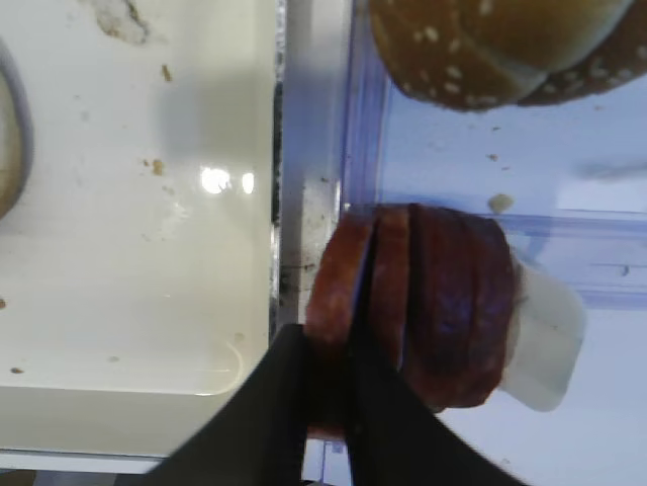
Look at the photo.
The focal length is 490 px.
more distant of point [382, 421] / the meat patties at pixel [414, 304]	the meat patties at pixel [414, 304]
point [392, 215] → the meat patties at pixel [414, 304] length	2.5 cm
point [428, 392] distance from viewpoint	13.2 cm
